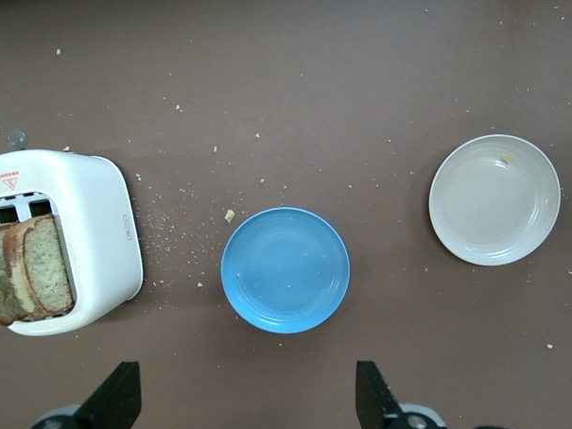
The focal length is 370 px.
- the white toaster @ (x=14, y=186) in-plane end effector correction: left 28.7 cm, up 9.1 cm
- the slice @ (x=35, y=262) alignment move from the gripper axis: left 24.6 cm, up 0.8 cm
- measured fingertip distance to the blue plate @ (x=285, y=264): 41.9 cm
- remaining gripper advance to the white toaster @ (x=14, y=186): 26.3 cm
